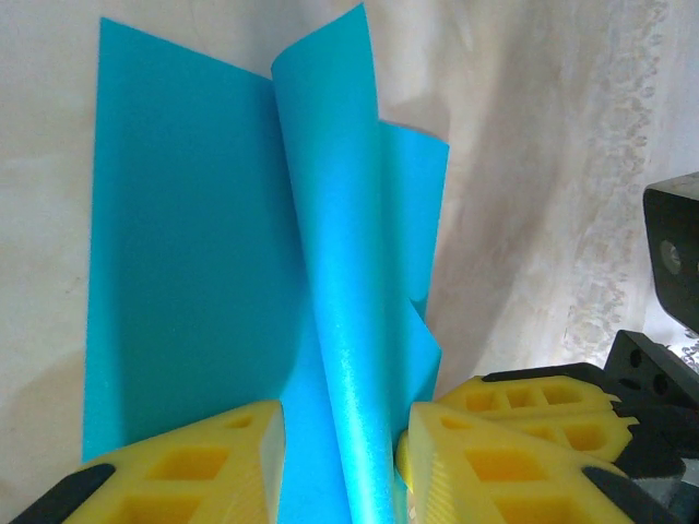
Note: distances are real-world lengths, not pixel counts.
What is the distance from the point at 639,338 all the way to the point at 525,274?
0.056m

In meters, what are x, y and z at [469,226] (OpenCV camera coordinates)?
(0.045, -0.014, 0.153)

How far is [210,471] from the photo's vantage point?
0.240 feet

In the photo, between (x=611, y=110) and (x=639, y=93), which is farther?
(x=639, y=93)

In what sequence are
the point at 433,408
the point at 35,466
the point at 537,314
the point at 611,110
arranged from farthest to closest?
the point at 611,110 → the point at 537,314 → the point at 433,408 → the point at 35,466

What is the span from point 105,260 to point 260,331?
0.033m

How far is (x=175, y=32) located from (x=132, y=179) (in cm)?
2.5

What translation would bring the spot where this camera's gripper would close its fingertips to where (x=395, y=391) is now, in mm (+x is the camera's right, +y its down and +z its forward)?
(13, -1, 19)

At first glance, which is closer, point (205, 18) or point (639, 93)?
point (205, 18)

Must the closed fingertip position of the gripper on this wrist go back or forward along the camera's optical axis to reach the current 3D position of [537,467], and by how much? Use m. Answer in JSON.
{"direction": "back", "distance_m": 0.028}

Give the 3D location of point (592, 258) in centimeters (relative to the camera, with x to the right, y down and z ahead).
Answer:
(16.8, -0.5, 28.7)

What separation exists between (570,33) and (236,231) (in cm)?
20.0

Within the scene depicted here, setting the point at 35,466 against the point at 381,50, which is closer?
the point at 35,466

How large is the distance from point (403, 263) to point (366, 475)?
53 millimetres

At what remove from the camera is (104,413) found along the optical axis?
0.071 metres

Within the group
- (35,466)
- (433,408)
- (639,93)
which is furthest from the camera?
(639,93)

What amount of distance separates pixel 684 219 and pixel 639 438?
0.061m

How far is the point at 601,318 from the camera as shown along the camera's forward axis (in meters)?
0.334

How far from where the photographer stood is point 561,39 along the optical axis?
192mm

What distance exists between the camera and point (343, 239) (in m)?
0.080

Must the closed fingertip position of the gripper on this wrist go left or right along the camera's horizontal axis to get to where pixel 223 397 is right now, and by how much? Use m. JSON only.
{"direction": "left", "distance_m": 0.024}

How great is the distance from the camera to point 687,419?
0.372ft

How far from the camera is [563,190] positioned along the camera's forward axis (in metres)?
0.222

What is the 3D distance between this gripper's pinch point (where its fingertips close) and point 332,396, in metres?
0.006

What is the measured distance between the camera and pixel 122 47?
64 mm

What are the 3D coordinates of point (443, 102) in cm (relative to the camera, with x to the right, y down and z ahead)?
(3.1, -5.0, 13.0)

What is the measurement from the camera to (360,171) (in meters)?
0.077
